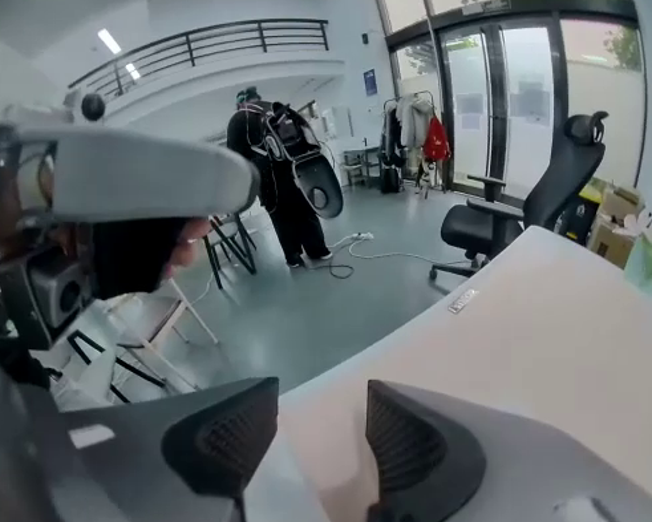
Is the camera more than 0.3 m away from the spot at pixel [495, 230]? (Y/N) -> Y
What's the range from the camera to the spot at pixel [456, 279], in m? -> 1.24 m
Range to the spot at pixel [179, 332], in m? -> 1.21 m
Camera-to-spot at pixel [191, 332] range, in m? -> 1.28 m
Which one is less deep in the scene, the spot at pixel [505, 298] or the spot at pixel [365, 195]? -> the spot at pixel [505, 298]
